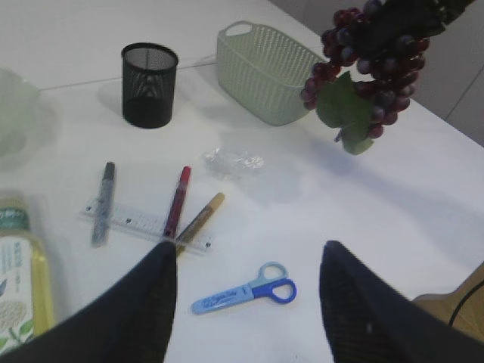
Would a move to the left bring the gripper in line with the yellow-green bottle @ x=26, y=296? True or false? true
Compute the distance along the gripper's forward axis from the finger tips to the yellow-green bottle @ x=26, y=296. Around 15.5 cm forward.
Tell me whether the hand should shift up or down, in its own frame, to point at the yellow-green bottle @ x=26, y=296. Move the gripper down.
